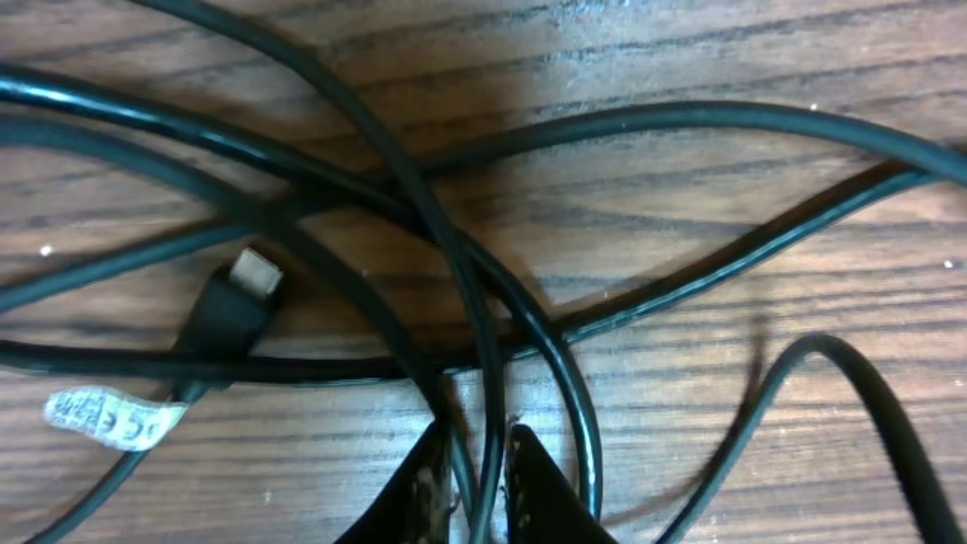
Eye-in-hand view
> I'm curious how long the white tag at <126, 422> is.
about 24 mm
